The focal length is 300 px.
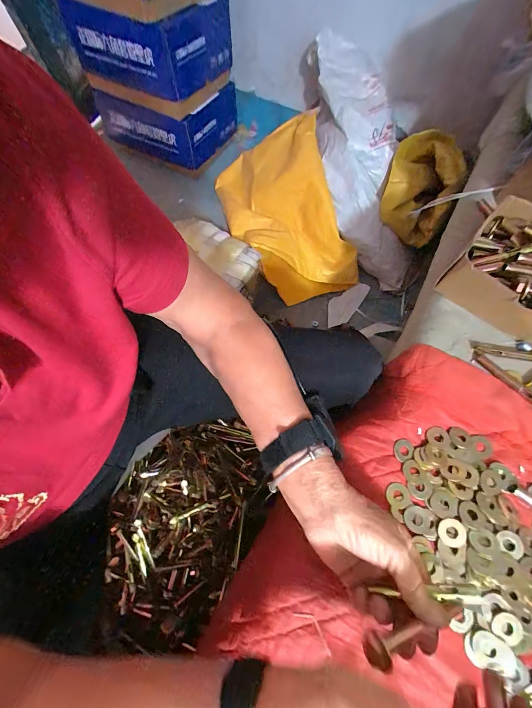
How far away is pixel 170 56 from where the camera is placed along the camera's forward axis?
77.2 cm

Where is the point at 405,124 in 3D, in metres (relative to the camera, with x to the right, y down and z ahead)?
(0.488, -0.805, 1.035)

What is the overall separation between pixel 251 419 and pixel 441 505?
214 mm

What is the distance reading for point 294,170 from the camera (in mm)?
875

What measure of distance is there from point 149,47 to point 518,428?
44.70 inches

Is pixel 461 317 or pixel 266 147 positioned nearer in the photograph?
pixel 461 317

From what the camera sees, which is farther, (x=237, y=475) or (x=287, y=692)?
(x=237, y=475)

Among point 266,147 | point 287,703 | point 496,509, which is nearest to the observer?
point 287,703

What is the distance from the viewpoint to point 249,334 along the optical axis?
30.7 centimetres

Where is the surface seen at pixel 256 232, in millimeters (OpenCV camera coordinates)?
(-27, -356, 866)

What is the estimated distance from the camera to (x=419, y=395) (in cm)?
35.2

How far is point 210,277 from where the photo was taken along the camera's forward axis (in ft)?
0.96

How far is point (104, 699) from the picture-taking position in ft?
0.66

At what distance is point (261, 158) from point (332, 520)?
1.06 metres

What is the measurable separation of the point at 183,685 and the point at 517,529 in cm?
32.3

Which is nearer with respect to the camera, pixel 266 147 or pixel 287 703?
pixel 287 703

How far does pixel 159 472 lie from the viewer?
52.4 centimetres

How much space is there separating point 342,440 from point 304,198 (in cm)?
78.4

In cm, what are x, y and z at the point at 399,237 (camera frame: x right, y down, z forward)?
(39.7, -34.5, 87.8)

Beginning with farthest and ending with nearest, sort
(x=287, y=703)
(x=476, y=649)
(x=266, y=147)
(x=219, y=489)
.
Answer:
(x=266, y=147)
(x=219, y=489)
(x=476, y=649)
(x=287, y=703)

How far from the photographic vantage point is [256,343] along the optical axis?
305 mm

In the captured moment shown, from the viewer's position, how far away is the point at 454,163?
80.7 centimetres

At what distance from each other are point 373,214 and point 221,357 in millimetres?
815
